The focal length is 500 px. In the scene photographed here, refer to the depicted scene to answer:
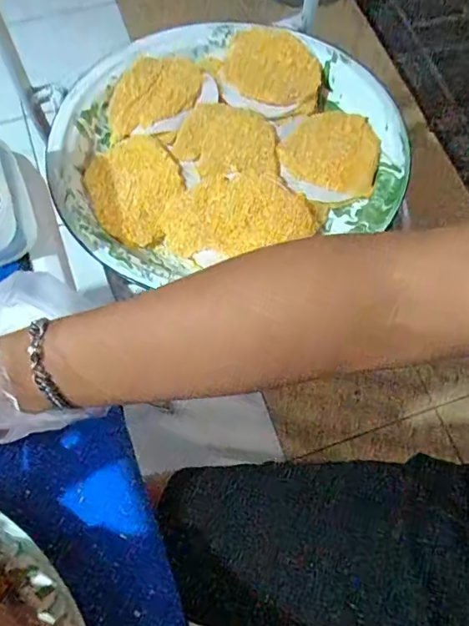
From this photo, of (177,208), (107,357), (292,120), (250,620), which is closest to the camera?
(107,357)

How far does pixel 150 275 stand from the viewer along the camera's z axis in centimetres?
47.7

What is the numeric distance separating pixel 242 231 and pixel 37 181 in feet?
0.689

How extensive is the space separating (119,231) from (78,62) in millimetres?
1222

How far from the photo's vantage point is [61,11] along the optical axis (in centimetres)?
136.0

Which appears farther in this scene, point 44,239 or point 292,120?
point 292,120

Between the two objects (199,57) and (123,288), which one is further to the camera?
(199,57)

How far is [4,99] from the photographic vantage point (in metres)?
0.603

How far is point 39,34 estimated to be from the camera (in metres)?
1.447

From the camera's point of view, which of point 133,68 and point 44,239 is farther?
point 133,68

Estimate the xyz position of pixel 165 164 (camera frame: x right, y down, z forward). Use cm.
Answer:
(-7.5, -16.0, 53.7)

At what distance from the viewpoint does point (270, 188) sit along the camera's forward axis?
0.514 metres

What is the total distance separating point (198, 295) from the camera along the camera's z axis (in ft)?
0.847

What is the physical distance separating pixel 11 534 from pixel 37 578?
34 mm

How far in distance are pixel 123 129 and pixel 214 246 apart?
198 millimetres

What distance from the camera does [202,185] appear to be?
0.517m

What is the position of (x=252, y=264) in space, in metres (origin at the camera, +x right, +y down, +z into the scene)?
(0.010, -0.026, 0.268)

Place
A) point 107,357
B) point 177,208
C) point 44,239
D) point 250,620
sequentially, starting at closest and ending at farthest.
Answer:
point 107,357
point 250,620
point 44,239
point 177,208

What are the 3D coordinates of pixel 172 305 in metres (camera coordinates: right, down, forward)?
(-0.032, -0.004, 0.255)

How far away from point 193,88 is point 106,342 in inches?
16.54

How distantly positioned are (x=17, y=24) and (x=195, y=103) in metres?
1.210

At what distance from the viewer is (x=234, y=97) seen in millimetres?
581

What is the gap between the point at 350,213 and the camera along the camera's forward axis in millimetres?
541
